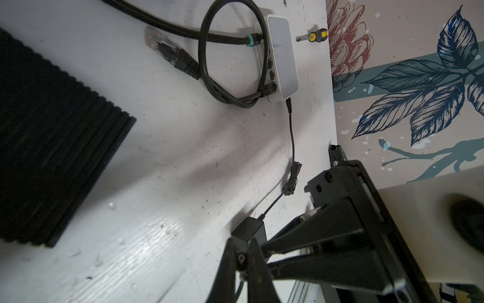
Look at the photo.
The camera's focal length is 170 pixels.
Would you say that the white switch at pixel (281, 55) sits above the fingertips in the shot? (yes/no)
Yes.
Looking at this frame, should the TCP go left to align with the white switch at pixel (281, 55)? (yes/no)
no
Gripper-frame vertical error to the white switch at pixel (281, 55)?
In the end effector's frame, the vertical correction needed to align with the white switch at pixel (281, 55) is 8.9 cm up.
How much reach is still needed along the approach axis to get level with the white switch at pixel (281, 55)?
The white switch at pixel (281, 55) is 20.8 cm ahead.
